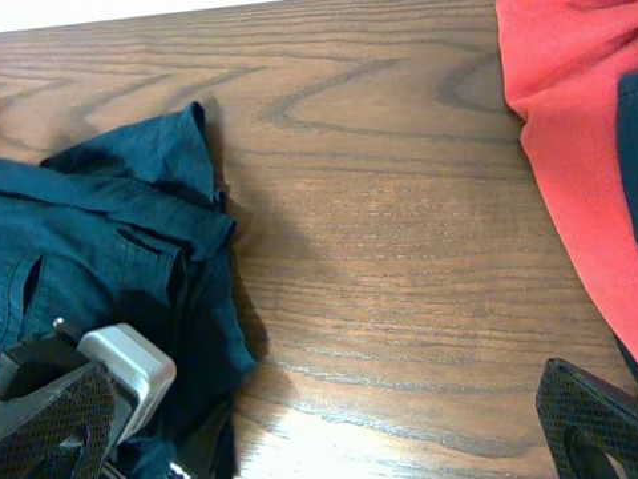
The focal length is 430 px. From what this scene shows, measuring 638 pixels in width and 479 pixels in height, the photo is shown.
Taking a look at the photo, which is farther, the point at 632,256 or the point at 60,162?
the point at 60,162

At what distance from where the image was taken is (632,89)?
0.828ft

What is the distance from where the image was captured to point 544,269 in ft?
0.903

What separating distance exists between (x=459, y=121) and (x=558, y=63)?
0.230 feet

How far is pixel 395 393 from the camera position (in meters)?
0.285

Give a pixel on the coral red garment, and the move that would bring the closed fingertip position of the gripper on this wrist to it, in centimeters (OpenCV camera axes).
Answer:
[565, 133], offset (15.5, -10.1, 17.4)

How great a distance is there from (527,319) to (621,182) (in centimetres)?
9.9

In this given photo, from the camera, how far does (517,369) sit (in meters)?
0.269

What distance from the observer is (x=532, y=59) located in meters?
0.285

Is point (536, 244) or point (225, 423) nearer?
point (536, 244)

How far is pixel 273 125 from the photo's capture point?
0.348m

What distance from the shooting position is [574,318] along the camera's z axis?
0.871ft

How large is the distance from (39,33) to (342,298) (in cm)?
41.8

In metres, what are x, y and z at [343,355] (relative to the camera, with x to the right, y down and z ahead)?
(0.017, 0.080, 0.298)

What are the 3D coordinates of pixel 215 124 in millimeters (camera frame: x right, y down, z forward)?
(-87, -97, 362)

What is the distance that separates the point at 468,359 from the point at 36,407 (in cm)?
25.6

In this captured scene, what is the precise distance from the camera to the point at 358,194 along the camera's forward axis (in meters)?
0.318

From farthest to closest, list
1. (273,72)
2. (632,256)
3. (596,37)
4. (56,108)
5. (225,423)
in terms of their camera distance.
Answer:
(56,108), (273,72), (225,423), (596,37), (632,256)
